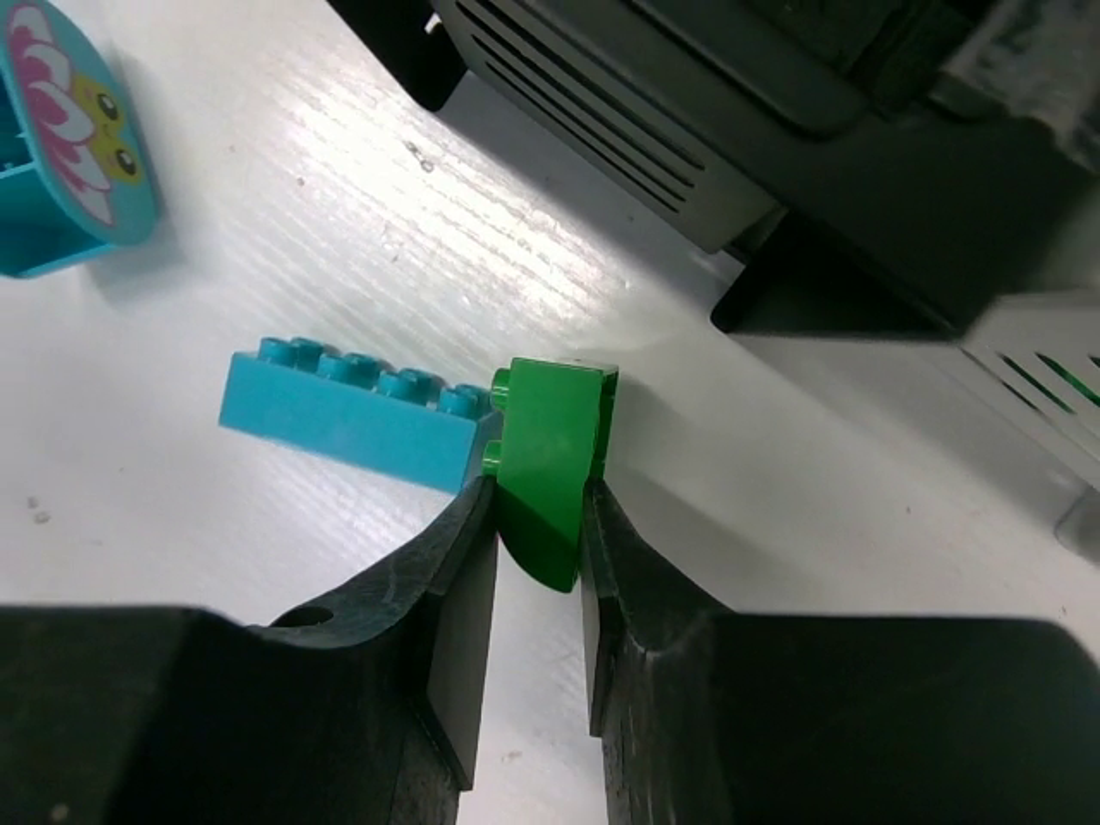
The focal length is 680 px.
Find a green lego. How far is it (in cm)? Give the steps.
Pixel: (556, 404)
Edge pixels: (483, 465), (586, 479)
Span in pixels = √((586 - 483)² + (479 - 465)²) = 104 px
True span ≈ 2.3 cm
Distance from the camera = focal length · true span / span in pixels = 680 · 2.3 / 104 = 15.0 cm
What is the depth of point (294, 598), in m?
0.204
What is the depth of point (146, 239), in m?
0.181
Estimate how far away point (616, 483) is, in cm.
19.2
